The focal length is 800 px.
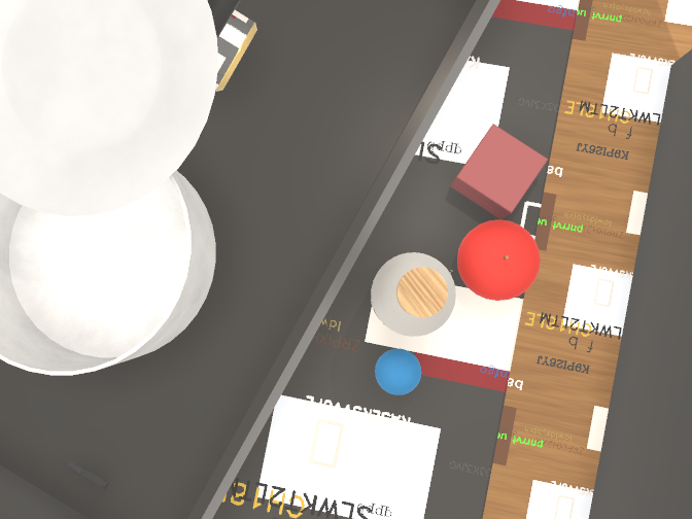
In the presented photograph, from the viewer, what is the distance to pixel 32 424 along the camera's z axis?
70.8 cm

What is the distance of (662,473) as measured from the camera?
1043 millimetres

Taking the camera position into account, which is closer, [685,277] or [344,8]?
[344,8]

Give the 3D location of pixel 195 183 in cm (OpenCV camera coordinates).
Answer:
(-13.7, -6.9, 71.6)

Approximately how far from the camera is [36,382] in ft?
2.329

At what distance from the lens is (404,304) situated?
47.8 cm

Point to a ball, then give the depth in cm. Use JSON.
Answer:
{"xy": [398, 372], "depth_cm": 66.6}

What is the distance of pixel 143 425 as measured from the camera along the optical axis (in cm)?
70.5

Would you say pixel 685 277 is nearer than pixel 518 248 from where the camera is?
No

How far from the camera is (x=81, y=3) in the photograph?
589mm

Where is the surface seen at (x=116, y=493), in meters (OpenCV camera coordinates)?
(-0.205, 0.210, 0.702)

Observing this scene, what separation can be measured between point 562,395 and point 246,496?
74.6 cm

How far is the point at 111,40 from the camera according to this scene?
0.588 metres

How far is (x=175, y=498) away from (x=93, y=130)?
33.1 cm

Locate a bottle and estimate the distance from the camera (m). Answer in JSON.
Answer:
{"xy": [413, 293], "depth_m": 0.478}

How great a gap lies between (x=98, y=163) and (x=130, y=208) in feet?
0.403

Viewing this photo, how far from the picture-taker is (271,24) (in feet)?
2.372

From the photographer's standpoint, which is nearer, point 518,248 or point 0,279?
point 518,248

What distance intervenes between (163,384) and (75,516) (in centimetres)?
13.8

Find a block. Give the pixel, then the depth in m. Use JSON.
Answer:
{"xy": [498, 172], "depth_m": 0.659}

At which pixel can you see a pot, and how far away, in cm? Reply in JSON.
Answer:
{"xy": [76, 271], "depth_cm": 71.1}
